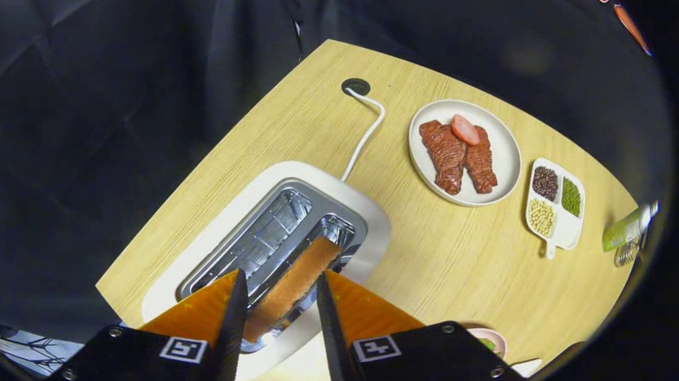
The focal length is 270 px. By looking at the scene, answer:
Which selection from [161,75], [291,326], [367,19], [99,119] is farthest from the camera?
[367,19]

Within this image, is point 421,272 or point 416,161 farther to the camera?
point 416,161

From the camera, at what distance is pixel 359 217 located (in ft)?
0.650

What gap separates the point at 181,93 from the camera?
0.614 meters

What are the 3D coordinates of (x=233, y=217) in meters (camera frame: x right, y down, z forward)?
(-0.088, 0.028, 0.212)

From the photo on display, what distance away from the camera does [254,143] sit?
44.3 centimetres

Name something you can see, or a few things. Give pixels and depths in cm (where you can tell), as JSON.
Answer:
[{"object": "green bottle", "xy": [627, 229]}, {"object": "wooden table", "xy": [456, 269], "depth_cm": 33.6}, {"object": "white toaster", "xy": [357, 208], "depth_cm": 20.1}, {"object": "black grommet", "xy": [355, 86], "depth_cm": 48.4}]

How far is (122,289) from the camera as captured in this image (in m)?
0.323

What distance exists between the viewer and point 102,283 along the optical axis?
0.325 m

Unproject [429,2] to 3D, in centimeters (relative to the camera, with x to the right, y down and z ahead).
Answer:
(24.2, -47.8, 44.4)

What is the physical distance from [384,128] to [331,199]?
10.88 inches

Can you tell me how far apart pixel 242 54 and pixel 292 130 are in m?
0.473

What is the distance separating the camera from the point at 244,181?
1.352 feet

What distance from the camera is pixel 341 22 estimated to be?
68.7cm

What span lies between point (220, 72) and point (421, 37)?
23.58 inches

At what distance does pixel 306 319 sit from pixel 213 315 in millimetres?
87

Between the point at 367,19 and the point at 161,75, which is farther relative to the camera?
the point at 367,19

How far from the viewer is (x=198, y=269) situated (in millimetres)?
193
